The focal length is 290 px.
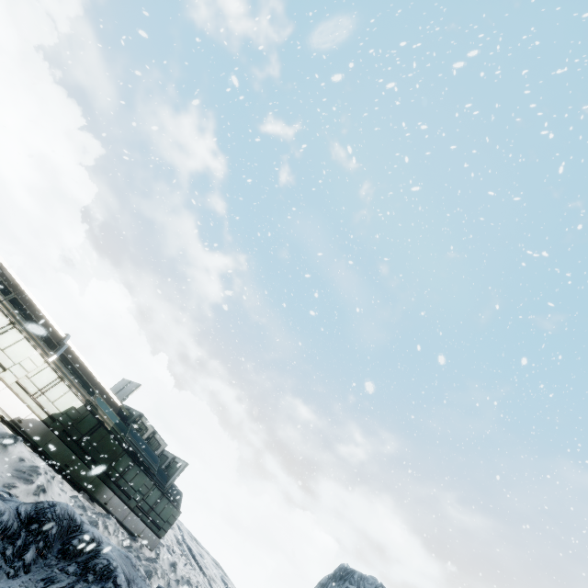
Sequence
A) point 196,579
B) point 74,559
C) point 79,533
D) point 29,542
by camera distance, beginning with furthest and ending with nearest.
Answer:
point 196,579
point 79,533
point 74,559
point 29,542

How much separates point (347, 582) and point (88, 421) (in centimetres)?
3082

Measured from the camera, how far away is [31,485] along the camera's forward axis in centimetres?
1080

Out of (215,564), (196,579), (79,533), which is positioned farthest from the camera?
(215,564)

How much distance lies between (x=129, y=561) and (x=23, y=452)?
1109cm

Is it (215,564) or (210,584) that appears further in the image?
(215,564)

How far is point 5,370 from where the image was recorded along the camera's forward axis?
1431 centimetres

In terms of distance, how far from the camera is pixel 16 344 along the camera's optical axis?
48.0 ft

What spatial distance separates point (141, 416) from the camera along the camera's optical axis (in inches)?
832

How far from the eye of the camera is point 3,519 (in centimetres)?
373

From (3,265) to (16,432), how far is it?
912 cm

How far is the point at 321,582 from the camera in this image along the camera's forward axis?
31.5 meters

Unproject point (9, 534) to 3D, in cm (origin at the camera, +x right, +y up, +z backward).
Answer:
(-359, -303, -371)

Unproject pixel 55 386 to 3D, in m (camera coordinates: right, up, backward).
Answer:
(-12.81, -4.96, -15.80)

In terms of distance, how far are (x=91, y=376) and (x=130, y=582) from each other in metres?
18.5

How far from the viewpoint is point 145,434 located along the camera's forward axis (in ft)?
69.9

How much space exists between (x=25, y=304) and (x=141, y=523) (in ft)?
50.6

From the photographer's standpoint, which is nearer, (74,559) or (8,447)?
(74,559)

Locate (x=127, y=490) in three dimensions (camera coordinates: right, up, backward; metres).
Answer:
(-10.46, -12.30, -18.44)

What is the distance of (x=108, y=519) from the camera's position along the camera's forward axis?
1498 centimetres

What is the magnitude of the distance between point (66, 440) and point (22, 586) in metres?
16.4

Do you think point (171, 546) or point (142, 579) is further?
point (171, 546)

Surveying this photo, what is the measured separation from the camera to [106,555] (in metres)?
4.37
